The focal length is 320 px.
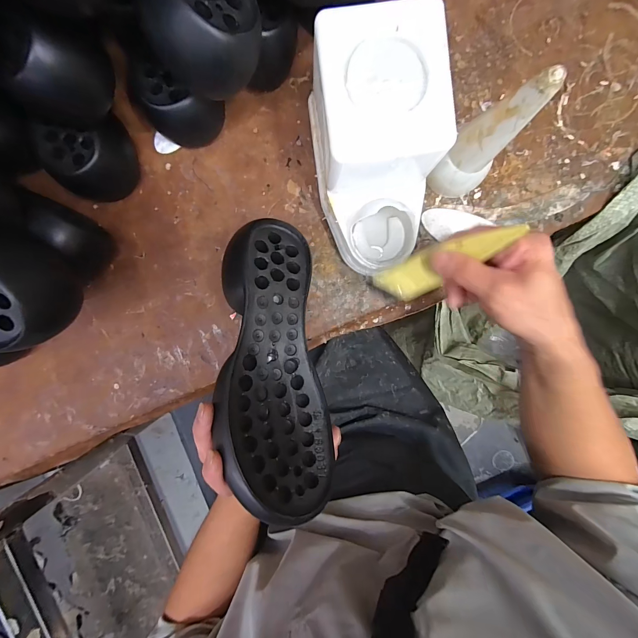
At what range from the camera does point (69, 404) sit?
0.37m

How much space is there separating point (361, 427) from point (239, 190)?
369mm

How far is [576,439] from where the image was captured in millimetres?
302

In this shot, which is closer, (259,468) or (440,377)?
(259,468)

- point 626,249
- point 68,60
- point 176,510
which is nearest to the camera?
point 68,60

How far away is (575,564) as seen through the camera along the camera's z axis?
9.23 inches

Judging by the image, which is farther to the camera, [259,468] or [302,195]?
[302,195]

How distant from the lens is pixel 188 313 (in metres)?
0.36

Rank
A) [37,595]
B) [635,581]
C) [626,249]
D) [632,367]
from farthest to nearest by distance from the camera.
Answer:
[632,367]
[626,249]
[37,595]
[635,581]

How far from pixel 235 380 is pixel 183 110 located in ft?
0.85

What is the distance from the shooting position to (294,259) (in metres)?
0.29

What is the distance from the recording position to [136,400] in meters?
0.37

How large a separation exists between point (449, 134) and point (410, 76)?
0.05m

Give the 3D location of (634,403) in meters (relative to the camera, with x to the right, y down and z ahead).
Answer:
(0.487, 0.131, 0.487)

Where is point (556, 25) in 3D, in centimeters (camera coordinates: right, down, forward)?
(26.2, -32.4, 34.8)

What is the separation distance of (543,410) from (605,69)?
386mm

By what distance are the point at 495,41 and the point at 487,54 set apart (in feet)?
0.05

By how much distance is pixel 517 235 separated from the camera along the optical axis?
0.24 m

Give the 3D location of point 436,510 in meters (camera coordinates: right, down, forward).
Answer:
(0.124, 0.200, 0.331)

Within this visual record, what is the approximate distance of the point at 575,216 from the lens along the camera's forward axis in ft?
1.21

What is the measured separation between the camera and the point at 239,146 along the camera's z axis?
1.155 ft

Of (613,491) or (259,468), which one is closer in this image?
(259,468)

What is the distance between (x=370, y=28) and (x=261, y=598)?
1.524 ft
